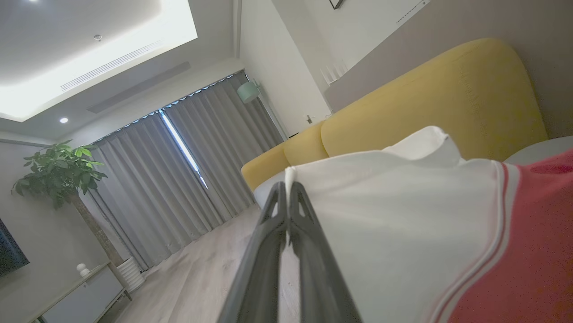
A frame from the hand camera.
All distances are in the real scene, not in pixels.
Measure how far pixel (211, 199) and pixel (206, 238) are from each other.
2.1 feet
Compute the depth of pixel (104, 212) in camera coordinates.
10.4 feet
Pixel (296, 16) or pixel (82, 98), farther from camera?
pixel (82, 98)
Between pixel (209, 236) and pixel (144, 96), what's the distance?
7.6 feet
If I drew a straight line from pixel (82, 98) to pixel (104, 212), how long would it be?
5.4 feet
